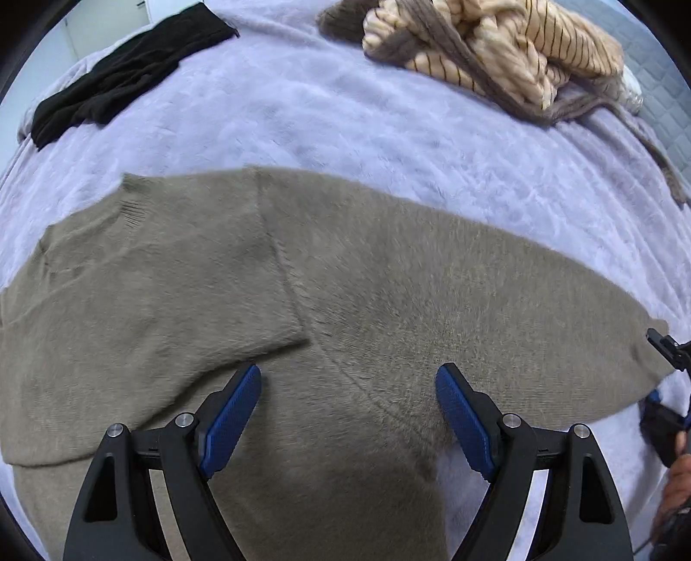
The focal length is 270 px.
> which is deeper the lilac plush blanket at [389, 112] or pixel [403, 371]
The lilac plush blanket at [389, 112] is the farther one.
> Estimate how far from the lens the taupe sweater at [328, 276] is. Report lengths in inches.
Depth: 5.5 inches.
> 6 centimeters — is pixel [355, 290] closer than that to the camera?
No
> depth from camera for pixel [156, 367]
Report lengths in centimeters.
Its depth is about 11.5 centimeters.
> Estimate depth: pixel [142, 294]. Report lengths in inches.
Looks like 5.0 inches.
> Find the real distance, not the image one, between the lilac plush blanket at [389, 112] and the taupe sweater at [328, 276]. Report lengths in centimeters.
Roughly 17.9 centimeters in a straight line.
